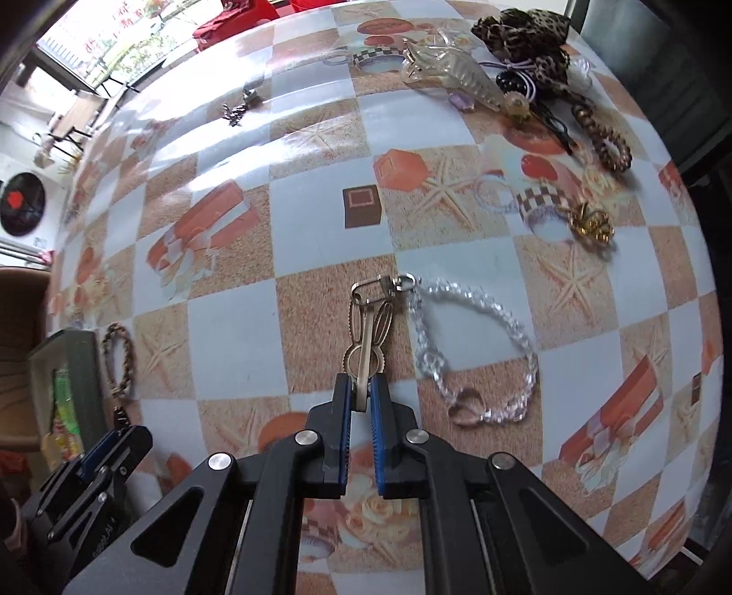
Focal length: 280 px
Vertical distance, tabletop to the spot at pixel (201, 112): 0.0 centimeters.
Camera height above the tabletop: 13.9 centimeters.
